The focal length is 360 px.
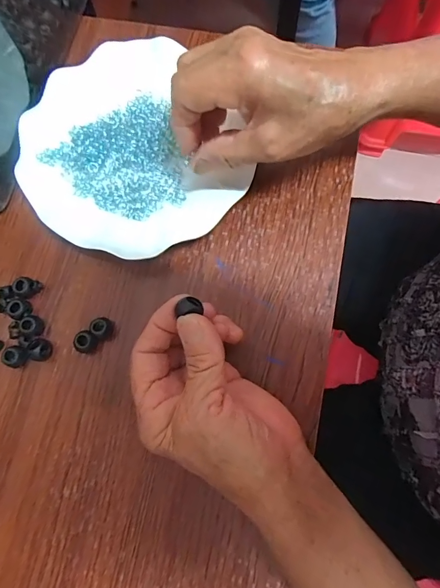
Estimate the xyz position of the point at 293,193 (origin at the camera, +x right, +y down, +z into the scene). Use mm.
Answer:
(59, -81, 287)

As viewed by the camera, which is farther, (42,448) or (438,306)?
(438,306)

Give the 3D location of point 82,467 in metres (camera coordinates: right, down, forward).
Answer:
(-0.093, 0.117, 0.243)

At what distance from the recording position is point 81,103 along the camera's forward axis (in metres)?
0.297

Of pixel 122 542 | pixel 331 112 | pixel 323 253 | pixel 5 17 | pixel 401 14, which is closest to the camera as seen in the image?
pixel 331 112

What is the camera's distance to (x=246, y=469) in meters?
0.173

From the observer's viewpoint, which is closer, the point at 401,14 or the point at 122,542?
the point at 122,542

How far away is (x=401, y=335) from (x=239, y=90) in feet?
0.817

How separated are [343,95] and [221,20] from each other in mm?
1244

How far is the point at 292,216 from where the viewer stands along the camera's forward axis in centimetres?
28.2

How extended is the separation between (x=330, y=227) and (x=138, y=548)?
0.258 metres

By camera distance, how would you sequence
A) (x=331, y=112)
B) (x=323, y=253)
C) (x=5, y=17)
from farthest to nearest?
(x=5, y=17)
(x=323, y=253)
(x=331, y=112)

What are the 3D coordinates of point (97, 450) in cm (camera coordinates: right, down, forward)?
(-8.4, 10.7, 24.6)

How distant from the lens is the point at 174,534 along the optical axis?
22.6cm

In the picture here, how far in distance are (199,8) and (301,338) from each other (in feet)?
4.249

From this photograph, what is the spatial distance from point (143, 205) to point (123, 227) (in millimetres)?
24

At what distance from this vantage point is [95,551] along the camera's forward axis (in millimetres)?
228

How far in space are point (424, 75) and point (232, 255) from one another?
162 millimetres

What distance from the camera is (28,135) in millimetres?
285

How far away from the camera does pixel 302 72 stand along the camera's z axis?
0.634 ft

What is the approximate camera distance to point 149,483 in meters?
0.241

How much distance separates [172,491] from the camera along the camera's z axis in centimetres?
23.6

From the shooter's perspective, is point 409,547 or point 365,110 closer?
point 365,110
